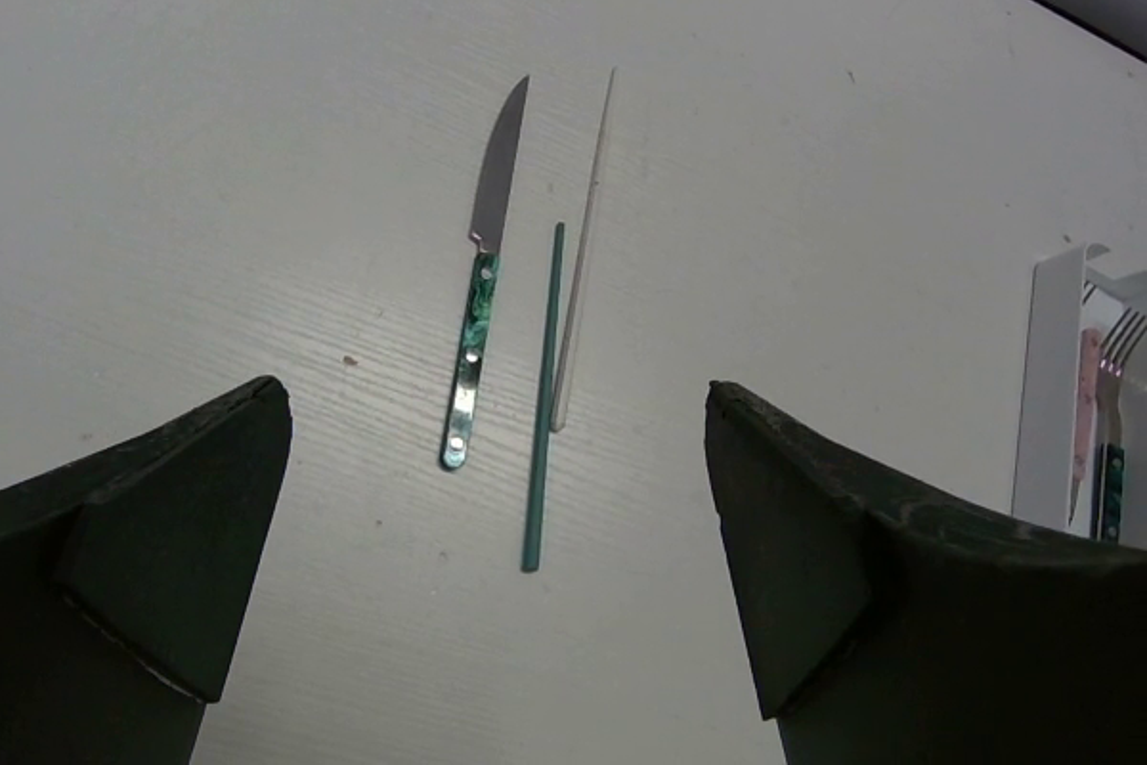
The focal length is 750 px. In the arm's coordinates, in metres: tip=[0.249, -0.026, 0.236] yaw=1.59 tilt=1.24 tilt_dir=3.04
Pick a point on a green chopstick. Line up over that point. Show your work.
Green chopstick: at (532, 534)
Going straight down, the gripper lands at: (357, 499)
Gap right in the picture ~ 0.086 m
Gap up in the picture ~ -0.015 m
Picture right, in the arm's axes = (cos(yaw), sin(yaw)) = (cos(1.59), sin(1.59)) = (-0.019, 1.000)
Picture up, in the arm's axes = (-sin(yaw), cos(yaw)) = (-1.000, -0.019)
Move = gap right * picture right + gap up * picture up = 0.086 * (-0.019, 1.000) + (-0.015) * (-1.000, -0.019) = (0.013, 0.086) m
Goal = tip + move = (0.249, -0.026) + (0.013, 0.086) = (0.262, 0.060) m
Distance to move = sqrt(0.013**2 + 0.086**2) = 0.087 m
Lined up to begin with (within 0.02 m)? 0.087 >= 0.02, so no
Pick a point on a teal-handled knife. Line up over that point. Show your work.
Teal-handled knife: at (494, 182)
Going straight down, the gripper lands at: (357, 499)
Gap right in the picture ~ 0.062 m
Gap up in the picture ~ 0.175 m
Picture right, in the arm's axes = (cos(yaw), sin(yaw)) = (cos(1.59), sin(1.59)) = (-0.019, 1.000)
Picture up, in the arm's axes = (-sin(yaw), cos(yaw)) = (-1.000, -0.019)
Move = gap right * picture right + gap up * picture up = 0.062 * (-0.019, 1.000) + 0.175 * (-1.000, -0.019) = (-0.176, 0.059) m
Goal = tip + move = (0.249, -0.026) + (-0.176, 0.059) = (0.073, 0.033) m
Distance to move = sqrt((-0.176)**2 + 0.059**2) = 0.186 m
Lined up to begin with (within 0.02 m)? 0.186 >= 0.02, so no
